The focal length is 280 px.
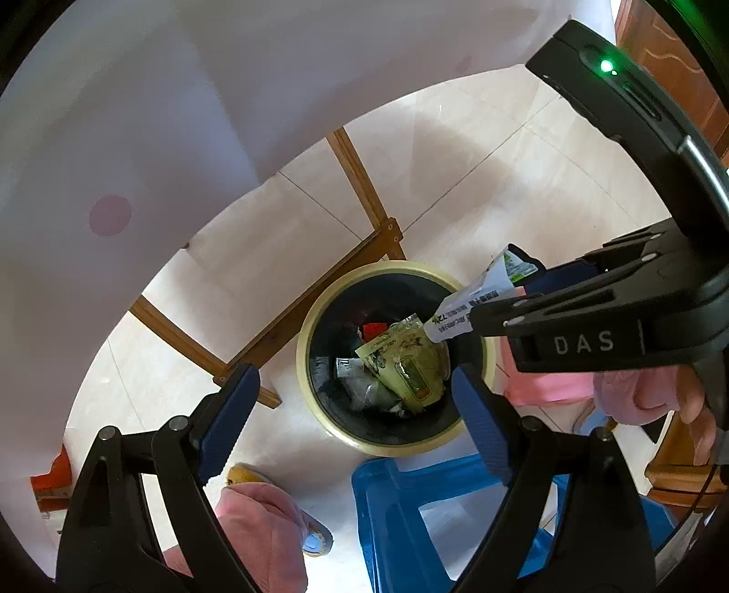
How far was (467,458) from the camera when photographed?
0.41m

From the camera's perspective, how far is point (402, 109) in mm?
921

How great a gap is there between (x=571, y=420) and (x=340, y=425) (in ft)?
1.97

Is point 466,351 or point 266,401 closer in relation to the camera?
point 466,351

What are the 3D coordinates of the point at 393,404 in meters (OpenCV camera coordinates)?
(0.063, 0.217, 0.489)

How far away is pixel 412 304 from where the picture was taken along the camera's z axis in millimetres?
499

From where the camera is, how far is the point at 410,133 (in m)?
0.87

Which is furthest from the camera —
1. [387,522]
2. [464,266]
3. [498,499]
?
[464,266]

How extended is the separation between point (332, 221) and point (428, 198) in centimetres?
29.1

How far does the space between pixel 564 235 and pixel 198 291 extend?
1.15 m

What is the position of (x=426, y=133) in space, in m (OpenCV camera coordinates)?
(0.237, -0.550, 0.868)

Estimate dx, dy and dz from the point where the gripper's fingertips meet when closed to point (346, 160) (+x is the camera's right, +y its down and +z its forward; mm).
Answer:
(-22, -247, 303)

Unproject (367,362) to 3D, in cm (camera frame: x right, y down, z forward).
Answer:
(1.4, 13.7, 50.0)

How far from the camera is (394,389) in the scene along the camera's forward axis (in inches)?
19.12

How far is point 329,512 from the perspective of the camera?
50.5cm

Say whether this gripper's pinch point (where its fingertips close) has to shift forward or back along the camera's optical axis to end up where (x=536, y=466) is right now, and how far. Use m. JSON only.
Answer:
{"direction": "back", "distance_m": 0.076}

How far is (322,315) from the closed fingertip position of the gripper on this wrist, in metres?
0.30

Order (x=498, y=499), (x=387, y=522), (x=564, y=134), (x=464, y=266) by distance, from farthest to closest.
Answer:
(x=564, y=134), (x=464, y=266), (x=498, y=499), (x=387, y=522)

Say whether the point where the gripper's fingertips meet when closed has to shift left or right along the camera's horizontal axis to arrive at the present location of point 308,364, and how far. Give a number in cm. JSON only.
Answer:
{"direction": "left", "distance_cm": 7.3}

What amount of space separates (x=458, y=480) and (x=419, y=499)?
73 mm

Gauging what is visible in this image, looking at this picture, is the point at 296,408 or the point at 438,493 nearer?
the point at 438,493

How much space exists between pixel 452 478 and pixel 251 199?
3.063 feet

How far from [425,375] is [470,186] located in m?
0.60

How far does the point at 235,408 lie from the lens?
9.0cm

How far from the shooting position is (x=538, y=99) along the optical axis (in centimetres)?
96.3

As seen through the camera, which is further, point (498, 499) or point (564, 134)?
point (564, 134)

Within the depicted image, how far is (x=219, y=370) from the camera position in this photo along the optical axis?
1.549 feet
